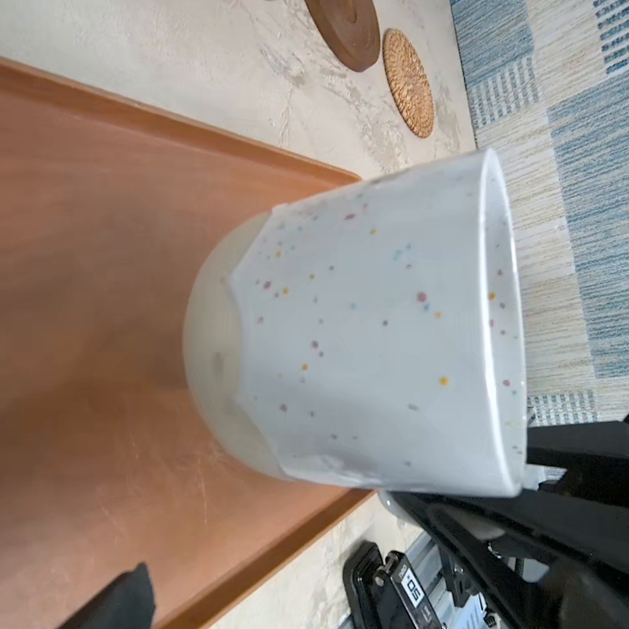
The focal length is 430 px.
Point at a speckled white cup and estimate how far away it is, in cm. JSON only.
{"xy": [369, 387], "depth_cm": 9.8}
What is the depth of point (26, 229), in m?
0.16
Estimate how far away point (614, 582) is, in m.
0.12
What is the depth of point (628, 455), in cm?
14.6
